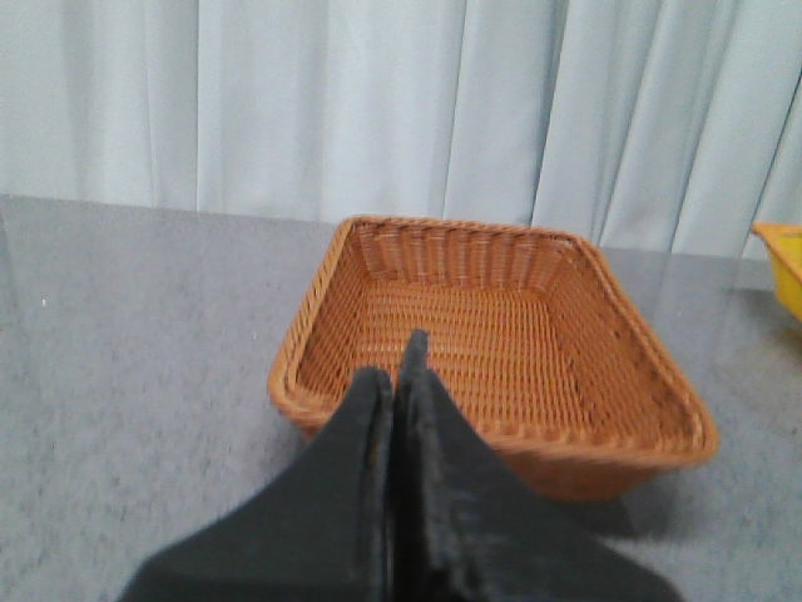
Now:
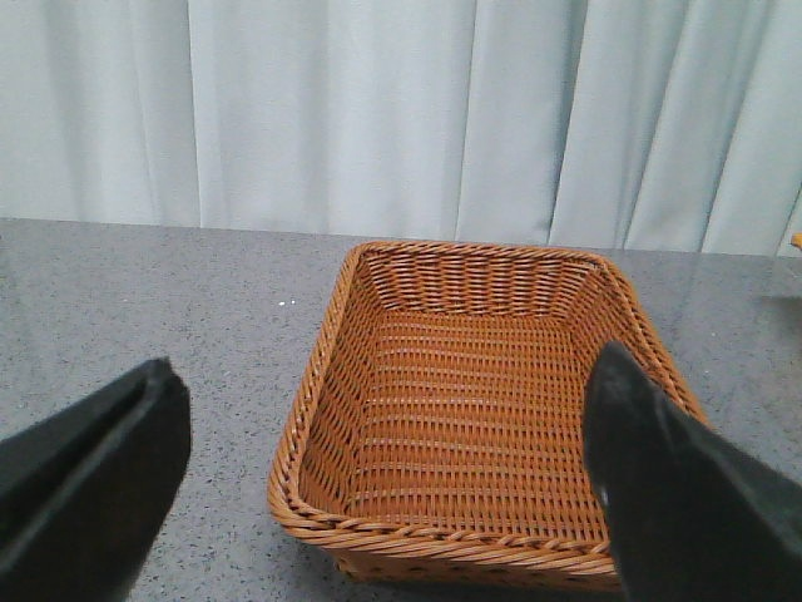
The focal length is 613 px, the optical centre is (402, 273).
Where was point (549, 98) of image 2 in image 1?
[532, 99]
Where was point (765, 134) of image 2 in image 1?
[729, 141]
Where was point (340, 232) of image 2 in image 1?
[331, 220]
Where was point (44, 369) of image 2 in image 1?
[46, 314]
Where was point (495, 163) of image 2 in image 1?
[480, 158]
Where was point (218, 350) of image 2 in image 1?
[214, 307]
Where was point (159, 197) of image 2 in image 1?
[159, 179]
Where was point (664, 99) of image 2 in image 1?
[637, 104]
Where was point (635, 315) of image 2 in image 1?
[606, 280]
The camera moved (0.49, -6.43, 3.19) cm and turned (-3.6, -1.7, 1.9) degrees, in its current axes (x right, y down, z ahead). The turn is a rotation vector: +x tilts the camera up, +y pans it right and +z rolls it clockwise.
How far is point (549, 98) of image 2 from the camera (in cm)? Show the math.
Same point in image 1: (532, 99)
Lens distortion: small
With the camera's turn undone = (532, 99) rotated by (3.6, 1.7, -1.9) degrees = (547, 51)
Shift in y = 51 - 98 = -47 px
Pixels from centre = 51 - 273 = -222 px
Depth = (focal length * move down - pixels from centre * move ahead) / shift = (613 * (-6.43) - (-222) * 3.19) / (-47) = (-3941.59 - (-708.18)) / (-47) = -3233.41 / (-47) = 68.8 cm
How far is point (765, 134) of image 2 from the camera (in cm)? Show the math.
Same point in image 1: (729, 141)
Lens distortion: small
With the camera's turn undone = (729, 141) rotated by (3.6, 1.7, -1.9) degrees = (753, 86)
Shift in y = 86 - 134 = -48 px
Pixels from centre = 86 - 273 = -187 px
Depth = (focal length * move down - pixels from centre * move ahead) / shift = (613 * (-6.43) - (-187) * 3.19) / (-48) = (-3941.59 - (-596.53)) / (-48) = -3345.06 / (-48) = 69.7 cm
